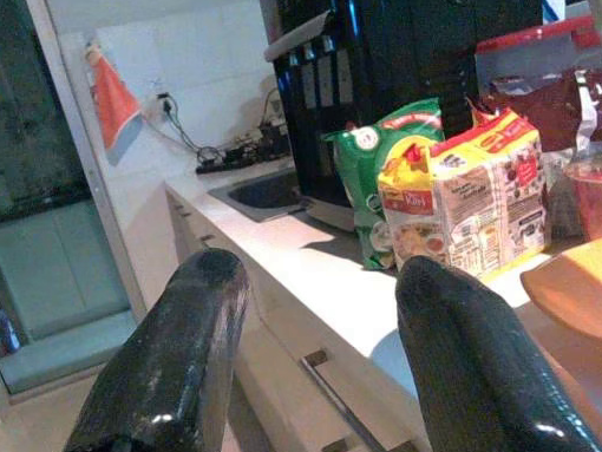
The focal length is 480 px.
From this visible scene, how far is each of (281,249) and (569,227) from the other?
356 mm

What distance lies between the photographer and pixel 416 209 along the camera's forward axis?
17.22 inches

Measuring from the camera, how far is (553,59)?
1.806ft

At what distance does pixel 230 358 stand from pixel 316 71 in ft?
2.092

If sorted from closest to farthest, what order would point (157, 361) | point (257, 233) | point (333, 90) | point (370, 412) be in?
1. point (157, 361)
2. point (370, 412)
3. point (333, 90)
4. point (257, 233)

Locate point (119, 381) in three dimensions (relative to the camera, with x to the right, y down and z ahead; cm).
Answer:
(-2.3, 2.0, 6.1)

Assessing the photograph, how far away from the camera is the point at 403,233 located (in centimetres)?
46.4

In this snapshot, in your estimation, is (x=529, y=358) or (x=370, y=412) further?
(x=370, y=412)

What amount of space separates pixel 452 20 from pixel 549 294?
15.42 inches

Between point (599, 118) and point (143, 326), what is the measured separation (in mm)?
527

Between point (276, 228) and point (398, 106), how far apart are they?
12.14 inches

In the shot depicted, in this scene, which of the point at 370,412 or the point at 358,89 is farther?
the point at 358,89

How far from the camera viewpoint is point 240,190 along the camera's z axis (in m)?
1.140

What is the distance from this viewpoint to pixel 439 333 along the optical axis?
0.078 metres

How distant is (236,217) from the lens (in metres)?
0.913

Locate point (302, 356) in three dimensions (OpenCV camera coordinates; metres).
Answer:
(0.002, 0.157, 0.577)

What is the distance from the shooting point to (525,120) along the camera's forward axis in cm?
47.1

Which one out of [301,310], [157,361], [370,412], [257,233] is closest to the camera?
[157,361]

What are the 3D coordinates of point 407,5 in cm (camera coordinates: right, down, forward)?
(12.0, -25.0, 55.6)

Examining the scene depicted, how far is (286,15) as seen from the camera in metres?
0.717

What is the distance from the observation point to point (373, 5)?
0.545 m

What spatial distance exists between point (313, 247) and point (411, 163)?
24.8 cm

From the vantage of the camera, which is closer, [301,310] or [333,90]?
[301,310]
